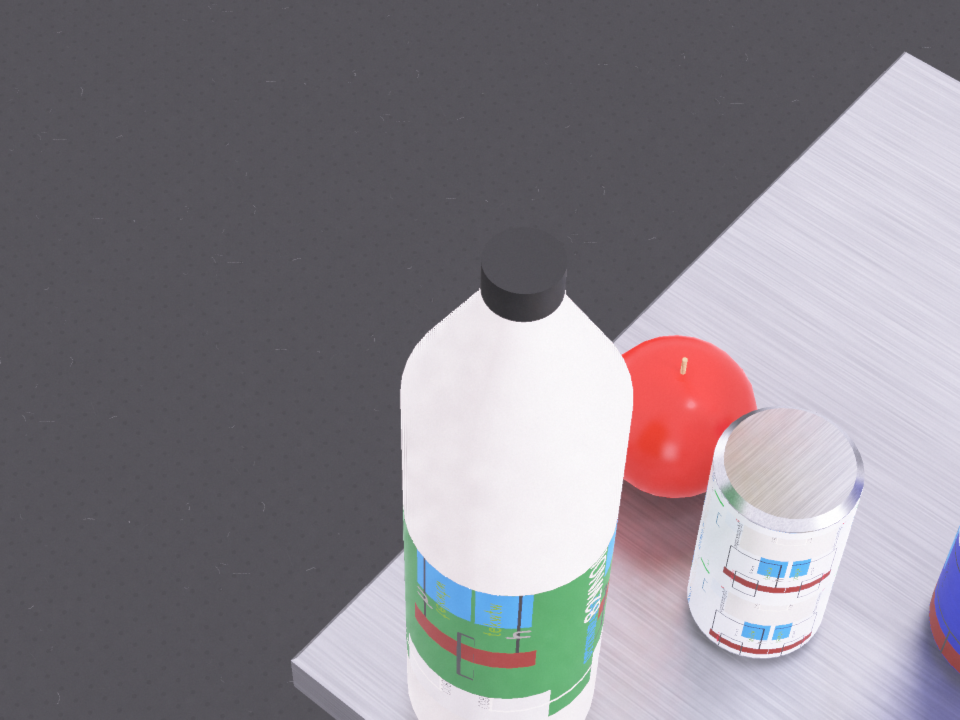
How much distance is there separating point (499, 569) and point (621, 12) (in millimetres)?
1779

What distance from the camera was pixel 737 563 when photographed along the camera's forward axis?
89.4 centimetres

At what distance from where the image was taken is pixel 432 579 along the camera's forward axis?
0.812 m

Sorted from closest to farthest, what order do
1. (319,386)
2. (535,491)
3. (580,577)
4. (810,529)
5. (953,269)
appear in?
(535,491), (580,577), (810,529), (953,269), (319,386)

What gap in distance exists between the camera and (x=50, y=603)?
6.470 ft

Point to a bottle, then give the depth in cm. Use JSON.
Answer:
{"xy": [511, 493], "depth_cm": 73.6}

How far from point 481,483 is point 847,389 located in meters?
0.370

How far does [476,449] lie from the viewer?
0.730m

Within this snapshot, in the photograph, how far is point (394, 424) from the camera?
82.90 inches

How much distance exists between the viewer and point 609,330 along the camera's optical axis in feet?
7.165

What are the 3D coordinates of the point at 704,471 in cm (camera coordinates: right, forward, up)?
(10.8, 96.4, -5.3)

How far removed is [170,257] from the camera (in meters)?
2.234

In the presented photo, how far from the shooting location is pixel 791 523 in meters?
0.859

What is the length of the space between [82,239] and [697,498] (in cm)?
137.1

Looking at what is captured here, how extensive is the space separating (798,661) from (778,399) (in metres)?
0.152

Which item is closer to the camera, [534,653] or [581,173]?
[534,653]

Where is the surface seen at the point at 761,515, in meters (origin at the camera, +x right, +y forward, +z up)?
(0.120, 0.861, -0.067)

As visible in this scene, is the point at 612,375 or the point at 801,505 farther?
the point at 801,505
